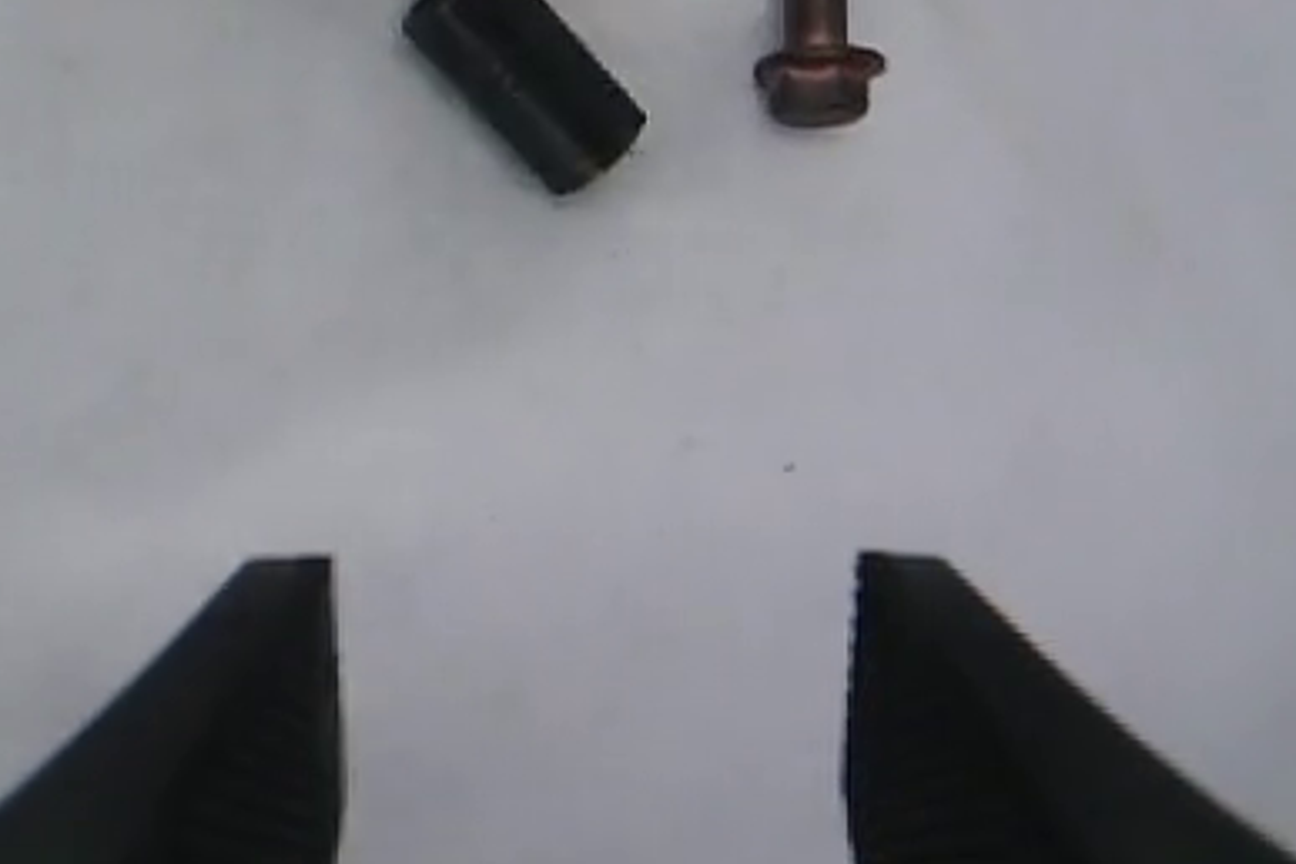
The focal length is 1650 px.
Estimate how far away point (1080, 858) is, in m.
0.078
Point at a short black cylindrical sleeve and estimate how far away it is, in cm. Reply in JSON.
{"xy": [520, 68], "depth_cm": 22.4}
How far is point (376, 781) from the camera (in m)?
0.221
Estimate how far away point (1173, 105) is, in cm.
30.0
